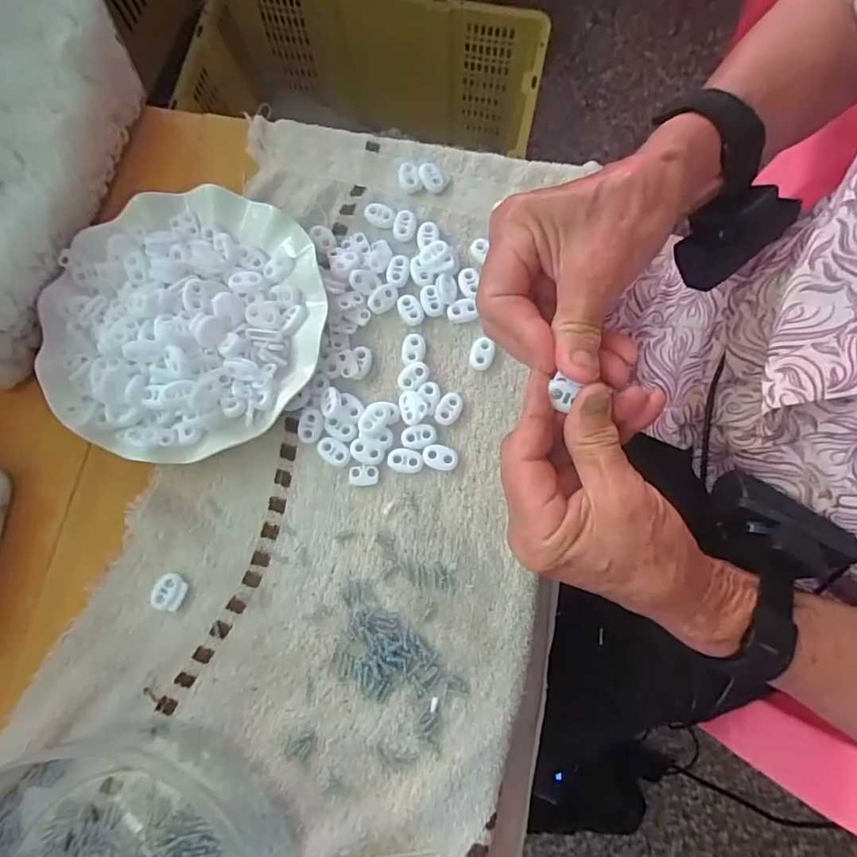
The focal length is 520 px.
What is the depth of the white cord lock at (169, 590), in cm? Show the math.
Opposite edges: (150, 592), (188, 592)
Real size ≈ 2.3 cm
Size in pixels = 188 - 150 = 38 px
Distance = focal length · real size / size in pixels = 520 · 2.3 / 38 = 31.5 cm
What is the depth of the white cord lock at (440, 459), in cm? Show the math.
Opposite edges: (422, 457), (458, 457)
Real size ≈ 2.3 cm
Size in pixels = 458 - 422 = 36 px
Distance = focal length · real size / size in pixels = 520 · 2.3 / 36 = 33.2 cm
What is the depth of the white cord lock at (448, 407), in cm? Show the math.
Opposite edges: (448, 392), (448, 426)
Real size ≈ 2.2 cm
Size in pixels = 426 - 392 = 34 px
Distance = focal length · real size / size in pixels = 520 · 2.2 / 34 = 33.6 cm
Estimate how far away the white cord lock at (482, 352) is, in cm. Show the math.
Opposite edges: (483, 336), (483, 371)
Real size ≈ 2.3 cm
Size in pixels = 371 - 336 = 35 px
Distance = focal length · real size / size in pixels = 520 · 2.3 / 35 = 34.2 cm
